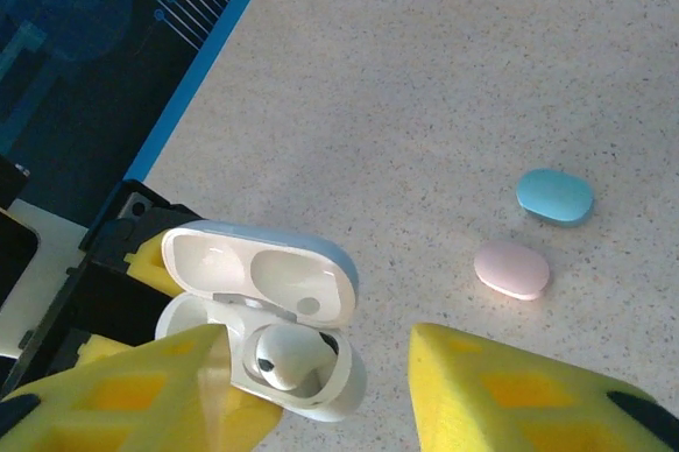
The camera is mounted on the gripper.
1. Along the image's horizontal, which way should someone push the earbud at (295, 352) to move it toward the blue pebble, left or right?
right
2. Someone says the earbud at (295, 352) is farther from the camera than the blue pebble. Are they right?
no
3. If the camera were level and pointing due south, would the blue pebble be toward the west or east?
west
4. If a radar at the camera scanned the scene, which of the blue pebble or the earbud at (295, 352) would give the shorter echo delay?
the earbud
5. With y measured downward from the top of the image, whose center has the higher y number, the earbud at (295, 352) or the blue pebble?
the earbud
